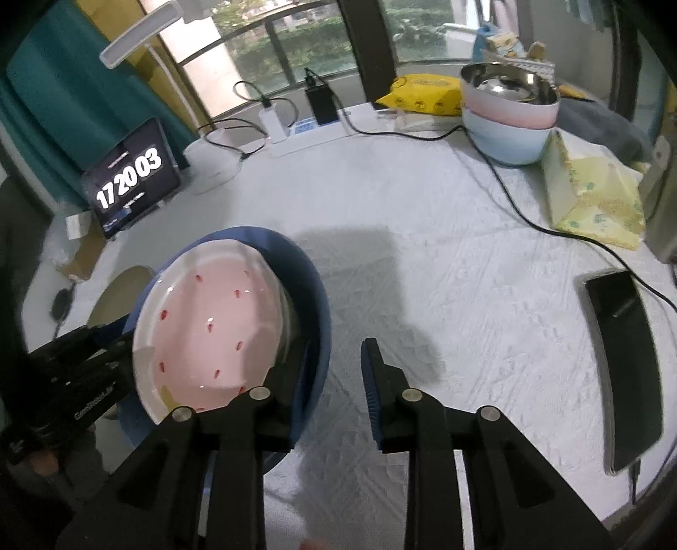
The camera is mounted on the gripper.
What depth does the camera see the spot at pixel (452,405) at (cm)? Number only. 14.0
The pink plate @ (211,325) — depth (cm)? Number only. 16.0
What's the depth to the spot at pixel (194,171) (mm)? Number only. 463
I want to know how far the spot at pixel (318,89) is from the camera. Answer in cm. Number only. 31.8
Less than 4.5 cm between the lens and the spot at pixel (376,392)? No
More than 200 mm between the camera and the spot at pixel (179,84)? Yes
